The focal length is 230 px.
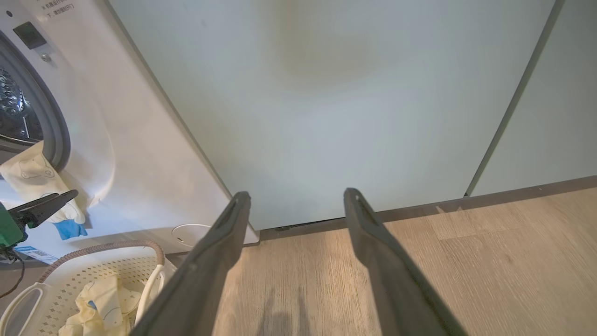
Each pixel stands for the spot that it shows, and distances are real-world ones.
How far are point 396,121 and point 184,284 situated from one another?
0.297 meters

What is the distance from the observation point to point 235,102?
26.0cm

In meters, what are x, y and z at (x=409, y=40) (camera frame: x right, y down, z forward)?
(0.113, -0.128, 0.224)

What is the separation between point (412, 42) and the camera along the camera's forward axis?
225mm

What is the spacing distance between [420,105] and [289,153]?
0.178 metres

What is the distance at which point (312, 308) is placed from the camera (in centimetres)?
42.4

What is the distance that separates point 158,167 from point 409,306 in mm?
355

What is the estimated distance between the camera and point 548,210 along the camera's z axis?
1.503ft

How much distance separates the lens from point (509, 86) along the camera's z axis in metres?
0.266

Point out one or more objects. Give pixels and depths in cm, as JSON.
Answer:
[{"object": "pale green cabinet panel", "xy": [326, 93], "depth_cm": 25.9}]

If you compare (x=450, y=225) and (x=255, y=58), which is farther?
(x=450, y=225)

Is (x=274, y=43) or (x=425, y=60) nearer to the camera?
(x=274, y=43)

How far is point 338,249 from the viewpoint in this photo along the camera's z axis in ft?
1.616

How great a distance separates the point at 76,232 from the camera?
40.8cm

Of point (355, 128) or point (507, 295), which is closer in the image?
point (355, 128)

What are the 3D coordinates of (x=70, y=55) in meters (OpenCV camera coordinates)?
(-0.224, -0.112, 0.210)

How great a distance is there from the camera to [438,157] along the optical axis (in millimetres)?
346

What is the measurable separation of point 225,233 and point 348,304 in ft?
1.402
